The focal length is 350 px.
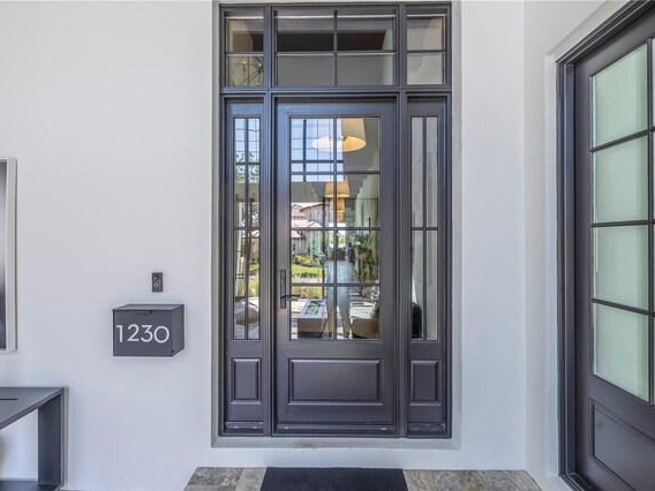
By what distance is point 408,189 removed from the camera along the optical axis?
6.90 feet

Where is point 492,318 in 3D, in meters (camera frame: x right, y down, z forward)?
(0.95, 0.42, 2.02)

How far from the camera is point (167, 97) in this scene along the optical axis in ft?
6.75

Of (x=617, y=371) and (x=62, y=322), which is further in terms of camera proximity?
(x=62, y=322)

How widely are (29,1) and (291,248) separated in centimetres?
212

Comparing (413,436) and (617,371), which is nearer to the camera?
(617,371)

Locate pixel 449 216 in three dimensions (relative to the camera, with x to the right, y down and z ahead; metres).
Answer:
(0.73, -0.18, 2.10)

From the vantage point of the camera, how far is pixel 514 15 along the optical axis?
2024mm

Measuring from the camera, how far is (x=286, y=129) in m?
2.17

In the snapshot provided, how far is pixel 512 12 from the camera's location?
6.64ft

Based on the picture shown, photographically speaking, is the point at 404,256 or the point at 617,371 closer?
the point at 617,371

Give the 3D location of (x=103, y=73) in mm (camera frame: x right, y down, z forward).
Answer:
(-1318, -1013, 2071)

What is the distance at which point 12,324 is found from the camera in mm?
2071

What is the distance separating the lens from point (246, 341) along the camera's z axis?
2.15 meters

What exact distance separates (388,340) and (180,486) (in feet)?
4.85

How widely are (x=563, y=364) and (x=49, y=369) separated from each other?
2.85 metres

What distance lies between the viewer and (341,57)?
2.14m

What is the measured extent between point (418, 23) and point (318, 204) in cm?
125

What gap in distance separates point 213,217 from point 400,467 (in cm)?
180

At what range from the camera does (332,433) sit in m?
2.11

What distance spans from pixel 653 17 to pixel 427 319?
5.44 ft
